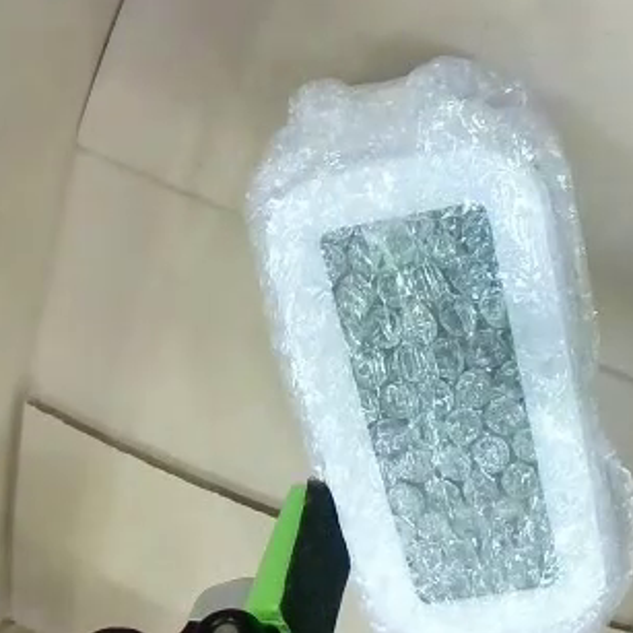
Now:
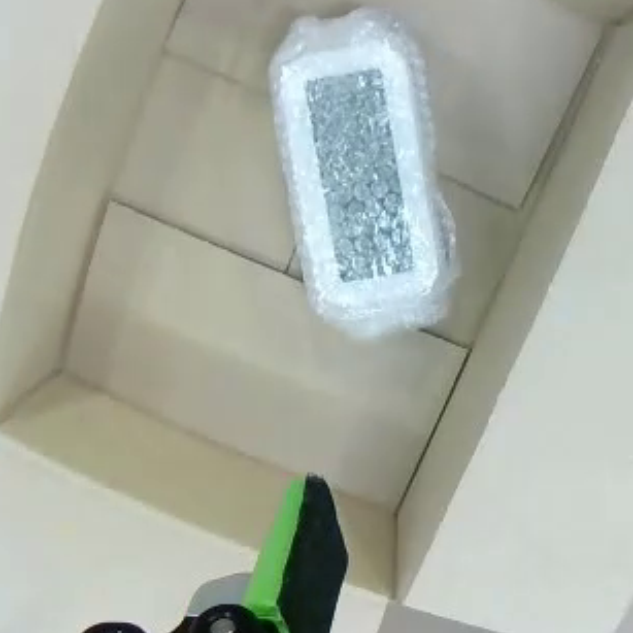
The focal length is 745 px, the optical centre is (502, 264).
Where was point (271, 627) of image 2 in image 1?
on the gripper
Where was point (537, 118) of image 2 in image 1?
out of view
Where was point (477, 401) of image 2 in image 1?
out of view
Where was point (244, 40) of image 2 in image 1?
[215, 122]
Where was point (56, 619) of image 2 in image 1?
out of view
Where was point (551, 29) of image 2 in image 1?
out of view
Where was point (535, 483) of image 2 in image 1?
out of view
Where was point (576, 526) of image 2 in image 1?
out of view
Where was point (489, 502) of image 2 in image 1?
out of view
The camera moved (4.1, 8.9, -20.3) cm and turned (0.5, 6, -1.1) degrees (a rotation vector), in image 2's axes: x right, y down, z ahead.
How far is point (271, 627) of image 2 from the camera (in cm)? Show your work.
Match in image 1: it moves with the camera, so can't triangulate
Depth ≈ 9.7 cm
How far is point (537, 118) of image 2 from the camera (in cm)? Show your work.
Match in image 1: out of view, so can't triangulate
Depth ≈ 44.0 cm
